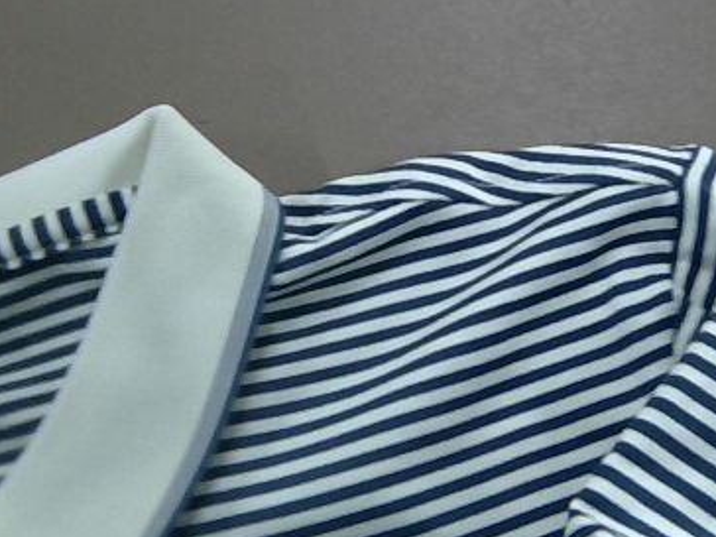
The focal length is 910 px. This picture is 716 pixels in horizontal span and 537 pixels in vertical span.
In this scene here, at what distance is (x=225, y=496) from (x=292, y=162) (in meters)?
0.091

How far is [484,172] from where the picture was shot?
9.62 inches

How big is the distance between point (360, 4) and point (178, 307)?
0.346 feet

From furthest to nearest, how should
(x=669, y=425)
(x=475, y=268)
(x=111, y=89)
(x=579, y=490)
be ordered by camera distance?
(x=111, y=89)
(x=475, y=268)
(x=579, y=490)
(x=669, y=425)

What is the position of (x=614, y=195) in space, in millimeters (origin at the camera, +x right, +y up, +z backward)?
(66, 19, -228)

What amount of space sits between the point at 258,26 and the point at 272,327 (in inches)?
3.68

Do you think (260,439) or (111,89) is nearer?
(260,439)

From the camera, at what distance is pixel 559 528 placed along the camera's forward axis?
215 mm

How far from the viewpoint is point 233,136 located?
10.46 inches

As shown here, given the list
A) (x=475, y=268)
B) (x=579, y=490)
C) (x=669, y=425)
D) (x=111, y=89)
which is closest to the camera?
(x=669, y=425)

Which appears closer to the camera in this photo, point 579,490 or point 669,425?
point 669,425

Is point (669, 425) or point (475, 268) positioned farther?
point (475, 268)

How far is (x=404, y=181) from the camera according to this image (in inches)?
9.51

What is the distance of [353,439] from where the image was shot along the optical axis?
8.99 inches

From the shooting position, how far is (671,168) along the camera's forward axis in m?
0.226

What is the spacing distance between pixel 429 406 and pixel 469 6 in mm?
119

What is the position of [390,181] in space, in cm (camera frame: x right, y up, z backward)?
(0.9, 2.3, -24.4)

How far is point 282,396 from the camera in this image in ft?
0.783

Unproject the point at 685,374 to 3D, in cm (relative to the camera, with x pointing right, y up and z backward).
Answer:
(7.2, -2.4, -19.6)

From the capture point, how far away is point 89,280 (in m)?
0.253

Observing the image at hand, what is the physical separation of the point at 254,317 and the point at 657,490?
0.106 m

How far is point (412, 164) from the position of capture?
0.244 meters

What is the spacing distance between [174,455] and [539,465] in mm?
88
